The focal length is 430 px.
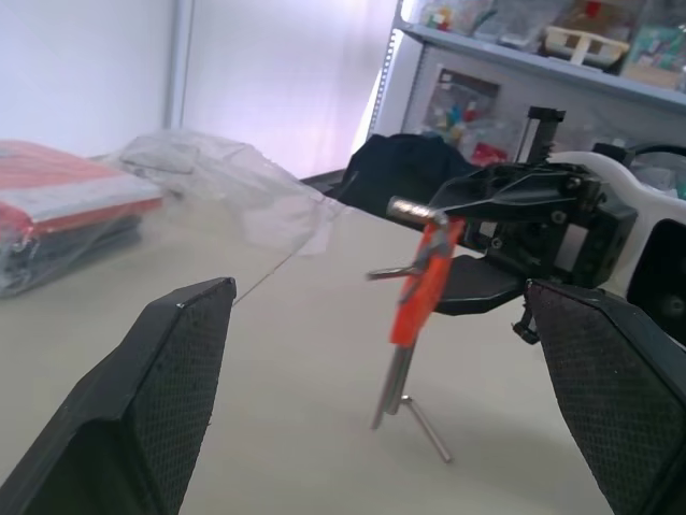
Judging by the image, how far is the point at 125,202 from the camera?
420 millimetres

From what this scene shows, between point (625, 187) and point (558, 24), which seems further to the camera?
point (558, 24)

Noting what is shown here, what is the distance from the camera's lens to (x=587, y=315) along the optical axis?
0.077 metres

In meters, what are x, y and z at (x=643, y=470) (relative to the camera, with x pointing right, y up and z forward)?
(0.044, -0.032, 0.062)

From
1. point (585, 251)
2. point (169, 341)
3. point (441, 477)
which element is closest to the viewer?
point (169, 341)

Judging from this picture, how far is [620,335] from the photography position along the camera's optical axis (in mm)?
69

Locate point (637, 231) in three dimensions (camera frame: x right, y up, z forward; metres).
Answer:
(0.121, 0.011, 0.173)

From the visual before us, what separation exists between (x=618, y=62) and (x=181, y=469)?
157.7 centimetres

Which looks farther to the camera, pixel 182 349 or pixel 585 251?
pixel 585 251

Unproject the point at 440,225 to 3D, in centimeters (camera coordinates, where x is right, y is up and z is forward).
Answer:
(3.3, 1.1, 14.4)

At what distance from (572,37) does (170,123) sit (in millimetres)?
1186

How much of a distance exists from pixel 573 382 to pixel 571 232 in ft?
0.323

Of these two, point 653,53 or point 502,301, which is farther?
point 653,53

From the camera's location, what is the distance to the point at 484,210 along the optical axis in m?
0.150

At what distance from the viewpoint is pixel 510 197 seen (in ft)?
0.515

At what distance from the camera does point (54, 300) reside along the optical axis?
0.353 metres

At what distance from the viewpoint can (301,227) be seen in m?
0.612

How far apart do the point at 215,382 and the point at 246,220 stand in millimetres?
513

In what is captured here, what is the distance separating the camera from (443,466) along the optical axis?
0.306 meters

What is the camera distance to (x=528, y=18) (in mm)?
1350

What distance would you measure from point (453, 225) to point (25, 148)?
0.504 meters

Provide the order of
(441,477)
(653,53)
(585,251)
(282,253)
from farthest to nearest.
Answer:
(653,53)
(282,253)
(441,477)
(585,251)

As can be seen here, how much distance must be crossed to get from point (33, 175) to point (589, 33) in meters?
1.452
